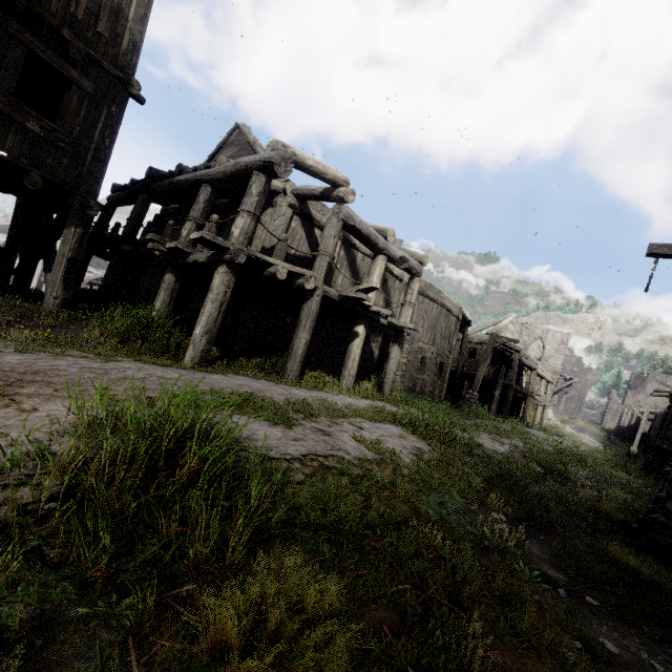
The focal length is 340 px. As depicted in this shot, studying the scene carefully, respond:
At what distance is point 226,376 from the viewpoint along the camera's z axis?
596cm

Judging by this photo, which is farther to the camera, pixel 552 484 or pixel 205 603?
pixel 552 484

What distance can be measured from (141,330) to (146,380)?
3.37 metres

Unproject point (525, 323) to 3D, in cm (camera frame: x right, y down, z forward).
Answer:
(2429, -155, 4306)

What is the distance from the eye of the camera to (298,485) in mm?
2865

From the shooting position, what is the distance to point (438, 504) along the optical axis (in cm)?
377

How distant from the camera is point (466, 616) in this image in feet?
7.20

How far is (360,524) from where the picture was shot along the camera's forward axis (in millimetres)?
2678

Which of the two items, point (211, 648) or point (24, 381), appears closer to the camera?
point (211, 648)

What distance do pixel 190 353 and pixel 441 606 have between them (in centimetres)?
577

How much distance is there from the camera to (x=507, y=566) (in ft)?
10.4

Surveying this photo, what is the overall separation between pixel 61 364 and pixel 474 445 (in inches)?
265

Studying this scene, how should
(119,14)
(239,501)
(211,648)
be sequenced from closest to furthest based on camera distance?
(211,648), (239,501), (119,14)

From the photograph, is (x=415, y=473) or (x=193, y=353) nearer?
(x=415, y=473)

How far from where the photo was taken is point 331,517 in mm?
2617

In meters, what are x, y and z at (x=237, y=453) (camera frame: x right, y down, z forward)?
(-0.81, 0.97, 2.79)

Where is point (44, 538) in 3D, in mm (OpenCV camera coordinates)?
(-1490, 1033, 1718)

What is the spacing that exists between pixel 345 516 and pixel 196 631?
60.4 inches

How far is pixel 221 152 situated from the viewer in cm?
1416

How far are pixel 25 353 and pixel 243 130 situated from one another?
40.1 ft

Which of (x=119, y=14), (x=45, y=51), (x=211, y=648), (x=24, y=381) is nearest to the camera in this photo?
(x=211, y=648)

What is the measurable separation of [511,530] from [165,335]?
678 cm

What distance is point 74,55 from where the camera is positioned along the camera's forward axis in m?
6.70
